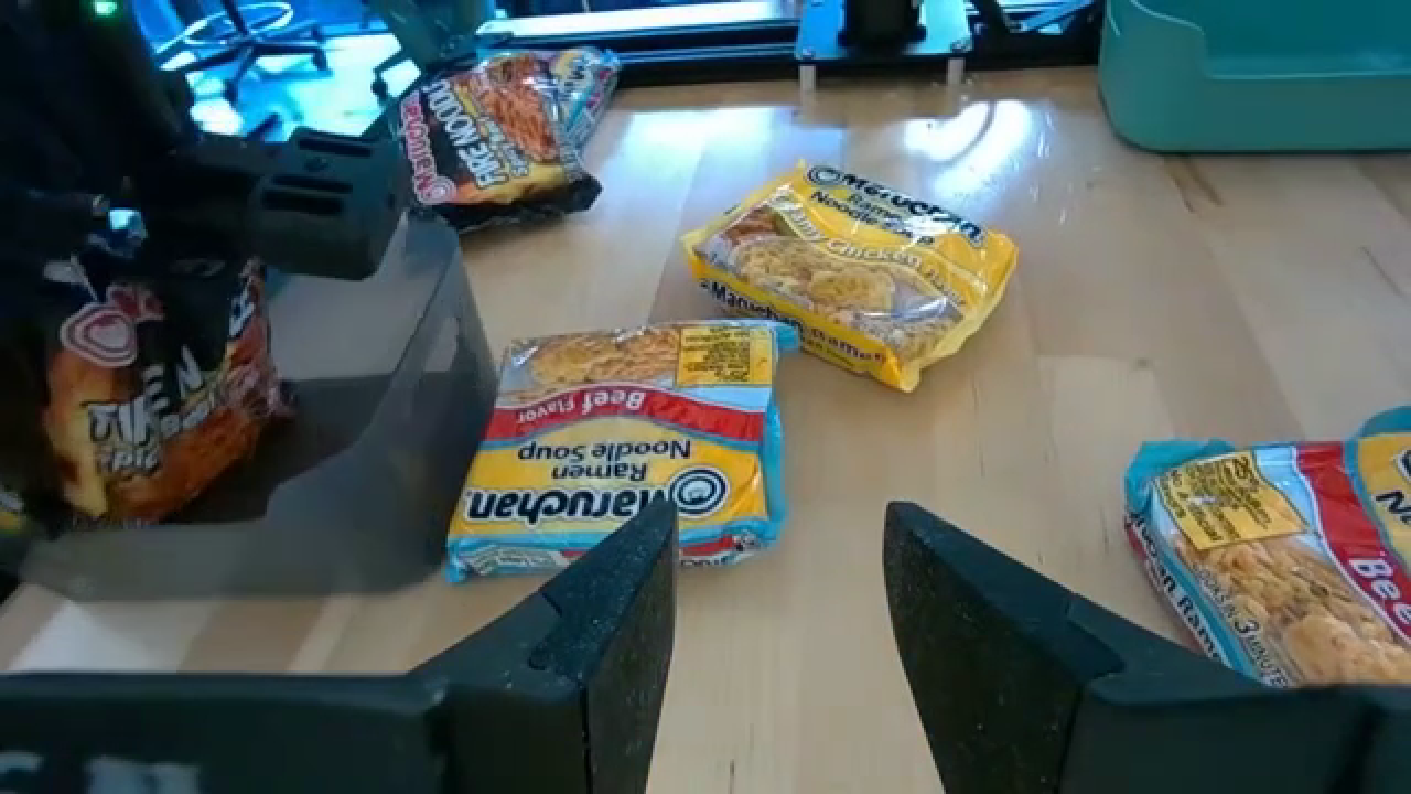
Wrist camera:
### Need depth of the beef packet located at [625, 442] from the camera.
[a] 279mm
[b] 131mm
[a] 279mm

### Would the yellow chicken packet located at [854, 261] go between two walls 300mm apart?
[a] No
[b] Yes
[b] Yes

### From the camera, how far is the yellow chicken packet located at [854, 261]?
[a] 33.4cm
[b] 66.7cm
[a] 33.4cm

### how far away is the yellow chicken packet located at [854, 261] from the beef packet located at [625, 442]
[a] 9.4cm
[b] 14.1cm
[b] 14.1cm

